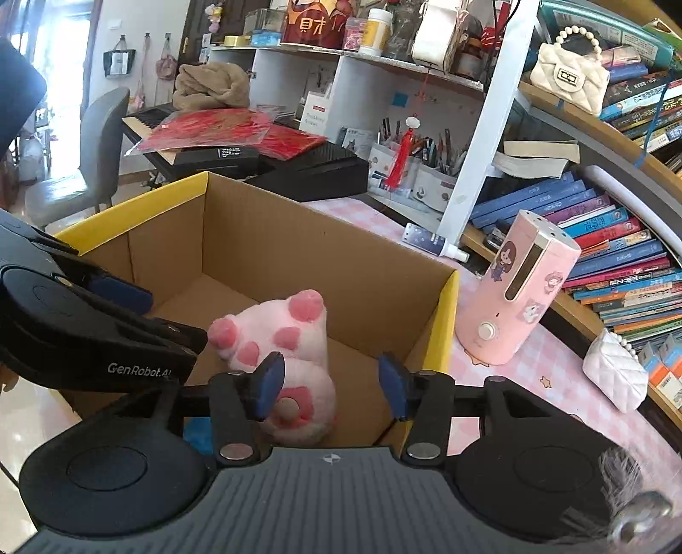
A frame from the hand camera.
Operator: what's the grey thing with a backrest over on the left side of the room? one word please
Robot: chair
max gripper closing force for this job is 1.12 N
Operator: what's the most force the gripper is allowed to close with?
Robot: 1.12 N
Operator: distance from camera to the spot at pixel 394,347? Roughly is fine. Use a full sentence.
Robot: The distance from the camera to the spot at pixel 394,347 is 27 centimetres.
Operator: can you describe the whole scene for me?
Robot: a black gripper is reaching toward an open cardboard box with yellow edges that has a pink and white plush toy inside. the box is by a table with a pink checked cover, where a pink cylinder-shaped device stands. shelves full of books, bags and other bits are behind it, with a grey chair off to the left.
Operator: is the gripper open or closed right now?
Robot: it's open
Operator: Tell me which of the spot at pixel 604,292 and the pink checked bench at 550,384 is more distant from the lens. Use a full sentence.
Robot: Out of the spot at pixel 604,292 and the pink checked bench at 550,384, the one further from the camera is the spot at pixel 604,292.
